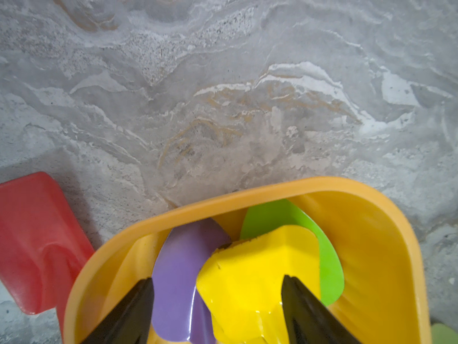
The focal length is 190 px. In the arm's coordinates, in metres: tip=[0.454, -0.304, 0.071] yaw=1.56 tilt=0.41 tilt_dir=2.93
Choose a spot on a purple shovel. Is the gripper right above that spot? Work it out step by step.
Purple shovel: at (181, 316)
Spot straight below the gripper: (215, 271)
Offset right in the picture ≈ -0.022 m
Offset up in the picture ≈ -0.039 m
Picture right, in the arm's axes = (cos(yaw), sin(yaw)) = (cos(1.56), sin(1.56)) = (0.011, 1.000)
Picture up, in the arm's axes = (-sin(yaw), cos(yaw)) = (-1.000, 0.011)
Move = offset right × picture right + offset up × picture up = -0.022 × (0.011, 1.000) + (-0.039) × (-1.000, 0.011) = (0.039, -0.022) m
New position = tip + move = (0.454, -0.304) + (0.039, -0.022) = (0.493, -0.326) m
Length of the move = √(0.039² + (-0.022)²) = 0.045 m
Lined up (within 0.02 m)? 0.045 ≥ 0.02, so no
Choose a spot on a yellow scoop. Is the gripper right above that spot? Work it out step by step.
Yellow scoop: at (240, 277)
Spot straight below the gripper: (215, 271)
Offset right in the picture ≈ 0.014 m
Offset up in the picture ≈ -0.003 m
Picture right, in the arm's axes = (cos(yaw), sin(yaw)) = (cos(1.56), sin(1.56)) = (0.011, 1.000)
Picture up, in the arm's axes = (-sin(yaw), cos(yaw)) = (-1.000, 0.011)
Move = offset right × picture right + offset up × picture up = 0.014 × (0.011, 1.000) + (-0.003) × (-1.000, 0.011) = (0.003, 0.014) m
New position = tip + move = (0.454, -0.304) + (0.003, 0.014) = (0.457, -0.290) m
Length of the move = √(0.003² + 0.014²) = 0.014 m
Lined up (within 0.02 m)? 0.014 < 0.02, so yes
